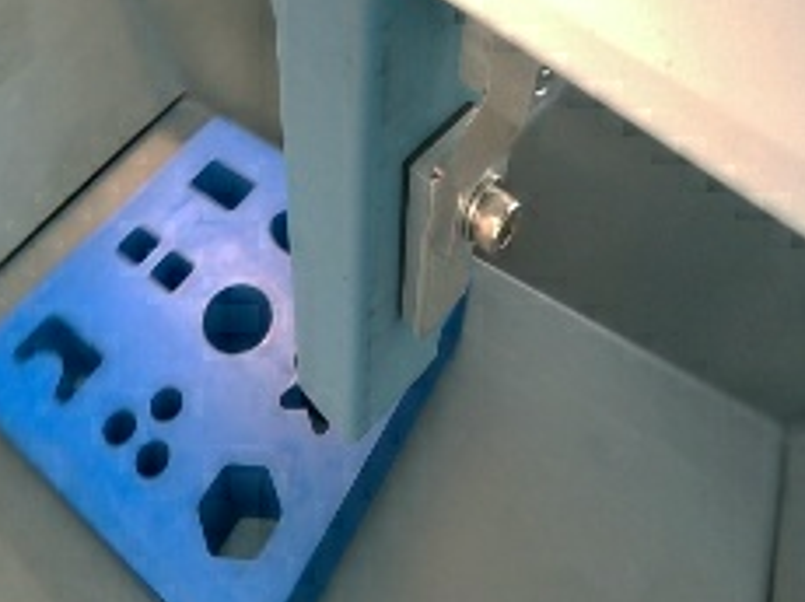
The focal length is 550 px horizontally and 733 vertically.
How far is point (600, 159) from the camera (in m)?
0.353
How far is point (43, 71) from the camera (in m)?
0.450
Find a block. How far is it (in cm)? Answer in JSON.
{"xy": [152, 376], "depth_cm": 31.6}
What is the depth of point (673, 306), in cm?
36.7
